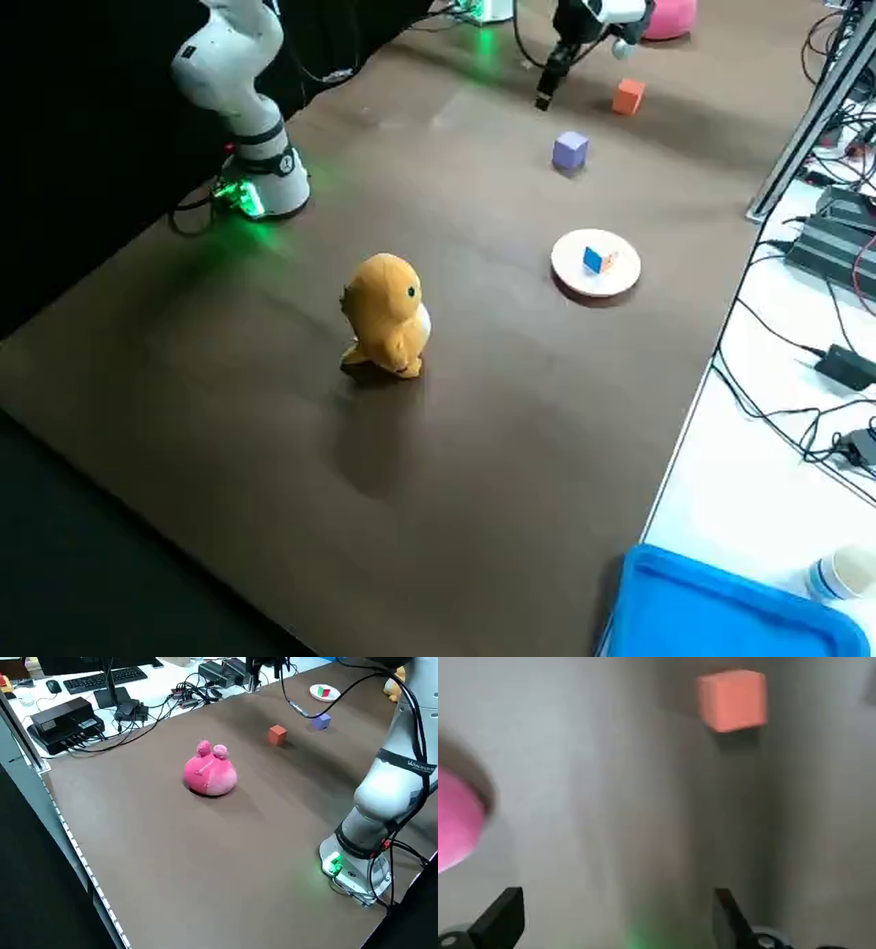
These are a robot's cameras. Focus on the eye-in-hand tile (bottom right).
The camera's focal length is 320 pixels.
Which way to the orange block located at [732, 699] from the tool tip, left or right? right
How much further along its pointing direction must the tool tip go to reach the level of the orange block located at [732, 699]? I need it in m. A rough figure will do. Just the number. 0.25
